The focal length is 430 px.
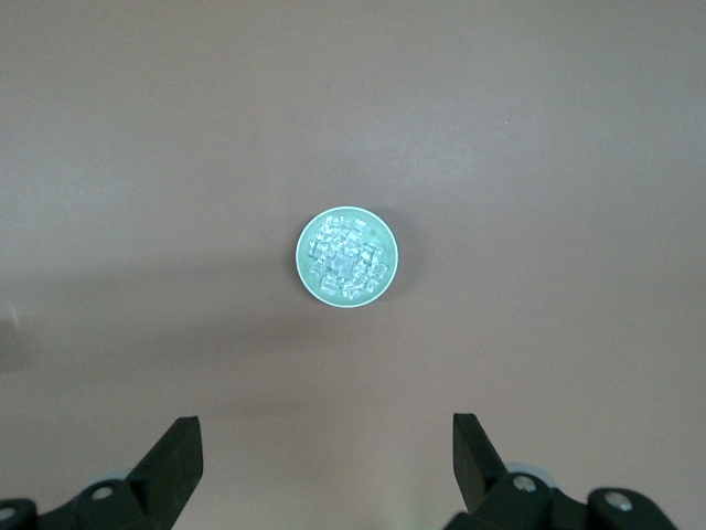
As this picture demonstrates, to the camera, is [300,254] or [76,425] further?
[76,425]

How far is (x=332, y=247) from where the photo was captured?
0.600m

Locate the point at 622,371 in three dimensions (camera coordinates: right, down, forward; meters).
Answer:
(0.410, 0.161, 0.649)

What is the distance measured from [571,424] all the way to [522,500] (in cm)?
67.0

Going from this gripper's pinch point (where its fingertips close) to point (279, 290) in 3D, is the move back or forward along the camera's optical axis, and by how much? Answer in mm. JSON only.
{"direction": "forward", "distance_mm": 464}

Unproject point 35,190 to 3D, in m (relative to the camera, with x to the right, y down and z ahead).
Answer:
(-0.457, -0.109, 0.604)

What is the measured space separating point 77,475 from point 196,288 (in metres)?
0.370

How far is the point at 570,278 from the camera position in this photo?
0.626 meters

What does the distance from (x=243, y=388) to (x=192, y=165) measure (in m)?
0.338

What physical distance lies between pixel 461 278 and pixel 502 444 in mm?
276

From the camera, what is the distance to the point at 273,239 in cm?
61.6

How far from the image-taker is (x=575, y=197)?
608mm

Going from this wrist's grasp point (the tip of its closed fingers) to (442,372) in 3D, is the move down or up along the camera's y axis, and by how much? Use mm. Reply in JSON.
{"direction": "down", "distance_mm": 101}

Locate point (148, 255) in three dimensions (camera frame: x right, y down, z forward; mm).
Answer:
(-302, -16, 619)

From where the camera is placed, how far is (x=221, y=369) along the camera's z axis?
0.647m

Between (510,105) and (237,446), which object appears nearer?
(510,105)

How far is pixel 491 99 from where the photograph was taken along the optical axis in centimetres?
58.7

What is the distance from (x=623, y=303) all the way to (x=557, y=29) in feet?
1.316

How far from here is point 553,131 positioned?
594 mm

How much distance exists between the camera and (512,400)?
0.657 meters

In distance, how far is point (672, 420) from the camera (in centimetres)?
66.2

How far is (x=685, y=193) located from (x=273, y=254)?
0.600 metres

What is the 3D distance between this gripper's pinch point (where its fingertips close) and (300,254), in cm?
43.7

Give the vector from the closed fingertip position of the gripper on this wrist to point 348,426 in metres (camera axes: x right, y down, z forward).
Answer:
(-0.001, 0.189, 0.499)

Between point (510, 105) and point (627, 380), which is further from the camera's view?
point (627, 380)
